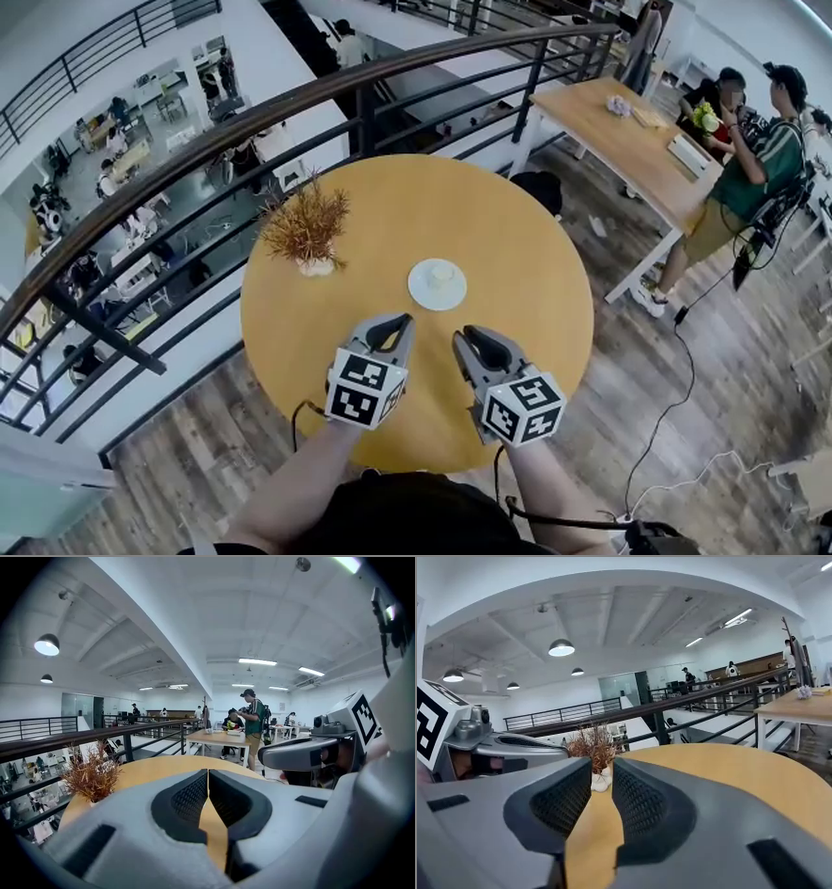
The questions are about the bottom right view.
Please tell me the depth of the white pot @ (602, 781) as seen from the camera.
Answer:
51.9 cm.
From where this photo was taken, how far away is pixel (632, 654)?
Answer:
548.0 cm.
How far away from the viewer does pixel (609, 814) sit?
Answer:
41.1 cm.
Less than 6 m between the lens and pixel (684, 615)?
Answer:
Yes.
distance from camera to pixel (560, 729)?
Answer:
87.4 cm.
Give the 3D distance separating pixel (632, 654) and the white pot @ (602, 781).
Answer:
584.4 cm.
